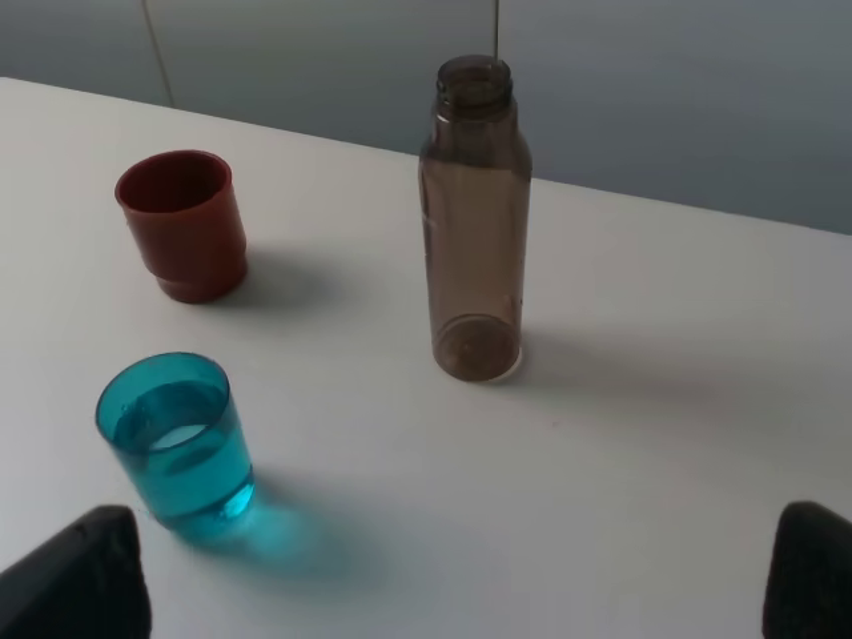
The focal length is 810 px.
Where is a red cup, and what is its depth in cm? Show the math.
Position in the image: (184, 224)
Edge pixels: (160, 154), (223, 296)
Span in the image = sqrt((223 - 160)^2 + (296 - 154)^2) = 155 px
Actual span: about 11.4 cm
Distance = focal length * actual span / span in the image = 810 * 11.4 / 155 = 59.6 cm
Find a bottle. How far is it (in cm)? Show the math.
Position in the image: (475, 226)
Edge pixels: (422, 218), (527, 218)
Span in the image = 527 - 422 = 105 px
Actual span: about 6.2 cm
Distance = focal length * actual span / span in the image = 810 * 6.2 / 105 = 47.8 cm
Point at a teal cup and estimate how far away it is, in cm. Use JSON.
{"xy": [177, 446], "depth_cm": 41.3}
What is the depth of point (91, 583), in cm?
10.3
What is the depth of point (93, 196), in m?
0.707
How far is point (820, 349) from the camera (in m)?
0.573
